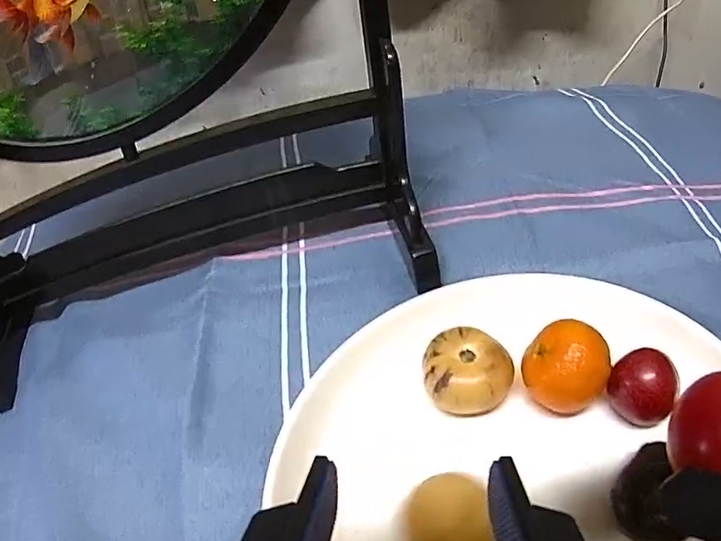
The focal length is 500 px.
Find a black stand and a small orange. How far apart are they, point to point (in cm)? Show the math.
Black stand: at (2, 290), depth ≈ 29.8 cm
Small orange: at (568, 359), depth ≈ 22.3 cm
Offset across the image ≈ 40.2 cm
Depth offset = 29.8 - 22.3 = 7.5 cm
Distance = √(offset across the image² + depth offset²) = √(40.2² + 7.5²) = 40.9 cm
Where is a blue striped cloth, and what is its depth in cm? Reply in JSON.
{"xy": [128, 458], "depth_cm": 24.9}
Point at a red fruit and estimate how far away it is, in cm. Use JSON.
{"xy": [644, 378], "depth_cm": 21.8}
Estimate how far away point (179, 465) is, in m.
0.245
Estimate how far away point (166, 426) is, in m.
0.261
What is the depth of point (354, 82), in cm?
88.9
